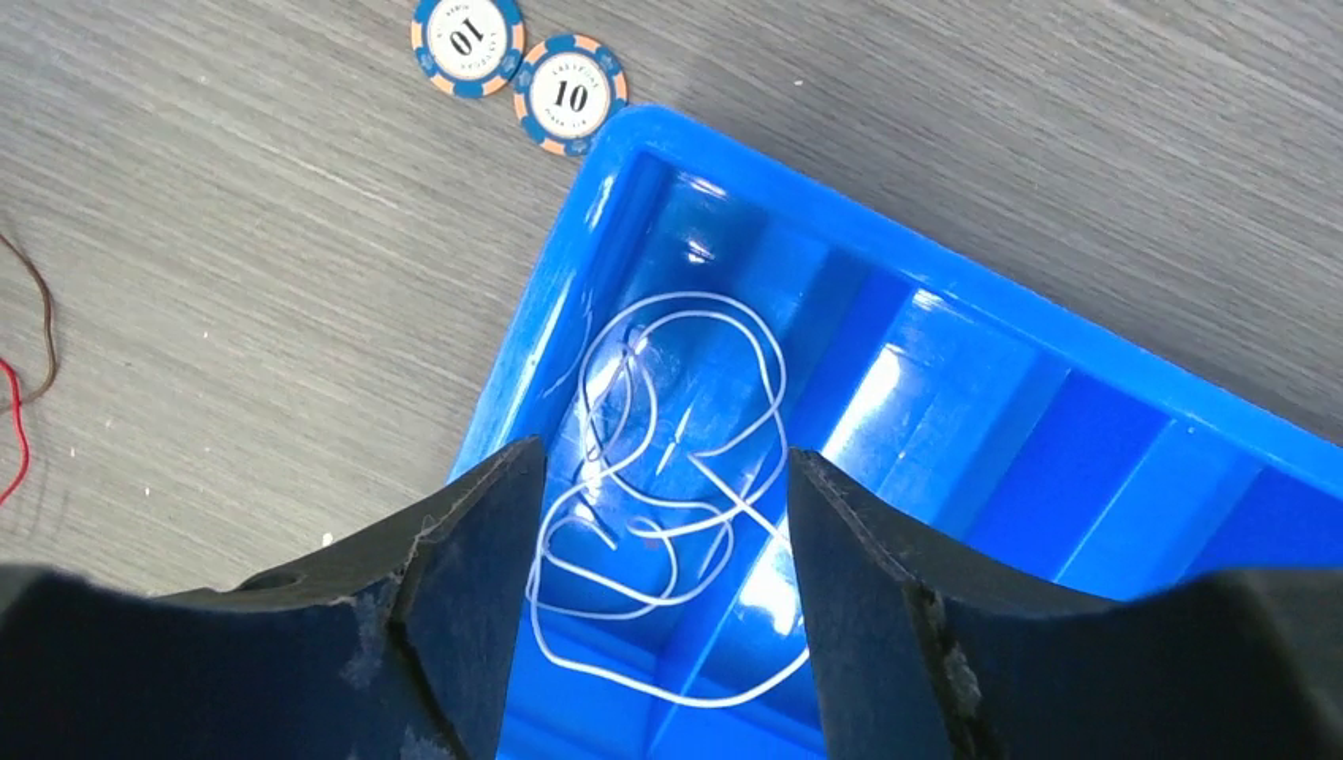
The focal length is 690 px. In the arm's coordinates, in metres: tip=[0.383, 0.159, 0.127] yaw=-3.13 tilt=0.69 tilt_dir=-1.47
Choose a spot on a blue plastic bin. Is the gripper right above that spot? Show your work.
Blue plastic bin: pixel (1047, 442)
Spot straight below the gripper: (689, 370)
Gap right in the image ≈ 0.129 m
Gap up in the image ≈ -0.022 m
Image right, in the arm's axes = (cos(yaw), sin(yaw)) = (cos(-3.13), sin(-3.13)) = (-1.000, -0.012)
Image up, in the arm's axes = (-sin(yaw), cos(yaw)) = (0.012, -1.000)
Move = gap right · image right + gap up · image up = 0.129 · (-1.000, -0.012) + (-0.022) · (0.012, -1.000) = (-0.129, 0.020) m
Goal = tip + move = (0.383, 0.159) + (-0.129, 0.020) = (0.254, 0.179) m
Distance to move = √((-0.129)² + 0.020²) = 0.131 m
Lined up (within 0.02 m)? 0.131 ≥ 0.02, so no
